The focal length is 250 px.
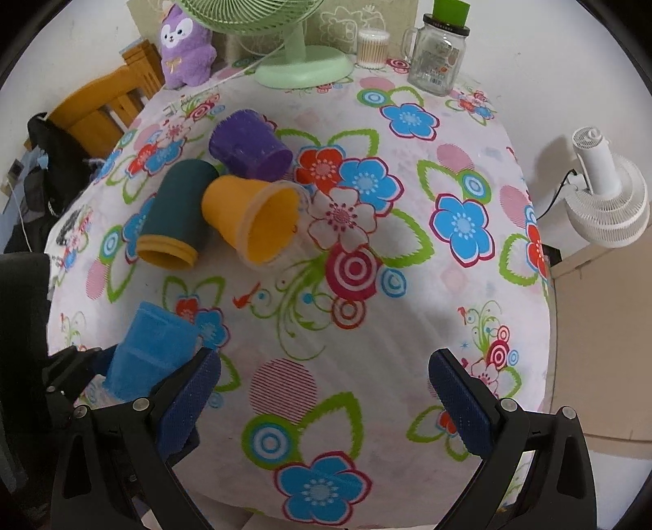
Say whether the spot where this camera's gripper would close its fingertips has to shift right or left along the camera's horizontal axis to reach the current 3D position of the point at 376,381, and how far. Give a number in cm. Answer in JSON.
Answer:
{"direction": "right", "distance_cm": 4.3}

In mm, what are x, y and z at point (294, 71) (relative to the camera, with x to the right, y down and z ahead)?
(-48, -336, 302)

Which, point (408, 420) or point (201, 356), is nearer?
point (201, 356)

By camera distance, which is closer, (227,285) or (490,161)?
(227,285)

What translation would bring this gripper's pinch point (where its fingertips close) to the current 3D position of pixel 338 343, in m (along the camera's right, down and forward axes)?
(0.011, 0.018, 0.077)

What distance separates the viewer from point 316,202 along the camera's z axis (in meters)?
0.24

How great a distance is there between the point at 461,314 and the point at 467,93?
16.43 inches

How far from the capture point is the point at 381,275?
22.1cm

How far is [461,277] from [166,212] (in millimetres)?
284

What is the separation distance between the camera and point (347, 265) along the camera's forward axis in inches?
8.87

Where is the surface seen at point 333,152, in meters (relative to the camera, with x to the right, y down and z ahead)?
(0.011, -0.146, 0.265)

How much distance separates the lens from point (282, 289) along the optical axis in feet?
0.73

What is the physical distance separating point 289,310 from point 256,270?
50mm

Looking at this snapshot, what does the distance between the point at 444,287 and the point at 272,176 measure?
0.20 metres

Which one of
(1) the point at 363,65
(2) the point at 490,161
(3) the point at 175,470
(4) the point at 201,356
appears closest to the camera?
(4) the point at 201,356

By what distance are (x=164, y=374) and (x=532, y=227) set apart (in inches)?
15.73

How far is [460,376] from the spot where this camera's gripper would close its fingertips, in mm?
70

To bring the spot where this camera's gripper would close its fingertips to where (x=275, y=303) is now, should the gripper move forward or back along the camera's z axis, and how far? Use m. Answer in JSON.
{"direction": "forward", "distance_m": 0.089}

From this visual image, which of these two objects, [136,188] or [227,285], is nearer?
[227,285]

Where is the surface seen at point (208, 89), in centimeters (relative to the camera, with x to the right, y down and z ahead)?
(-21.7, -35.6, 33.5)

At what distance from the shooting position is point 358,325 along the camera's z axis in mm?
210

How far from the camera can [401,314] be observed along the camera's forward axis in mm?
210

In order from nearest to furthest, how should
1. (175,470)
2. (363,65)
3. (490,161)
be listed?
(175,470), (490,161), (363,65)

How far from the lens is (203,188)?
8.38 inches

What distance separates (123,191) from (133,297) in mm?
183

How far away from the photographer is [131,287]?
230 millimetres

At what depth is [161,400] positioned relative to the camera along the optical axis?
6.6cm
